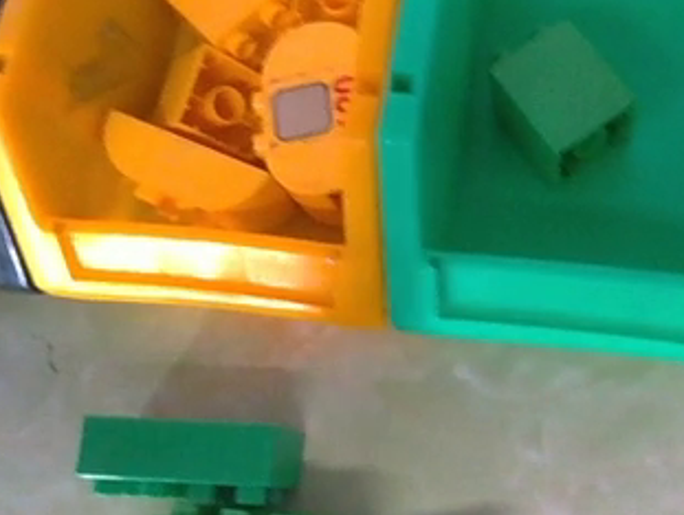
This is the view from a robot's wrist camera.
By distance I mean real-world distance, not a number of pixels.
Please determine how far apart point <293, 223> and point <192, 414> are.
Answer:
8 cm
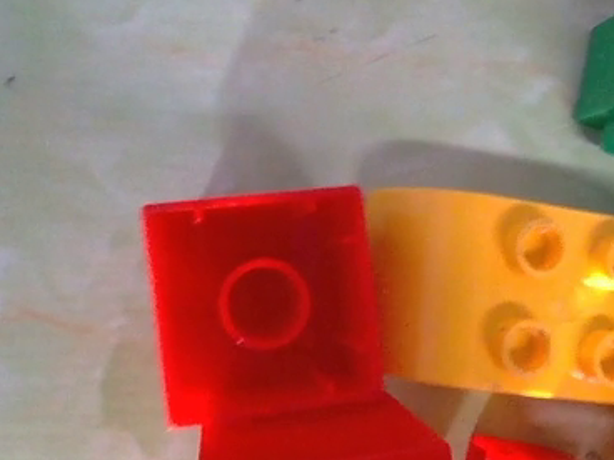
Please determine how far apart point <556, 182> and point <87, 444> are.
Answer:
10 cm
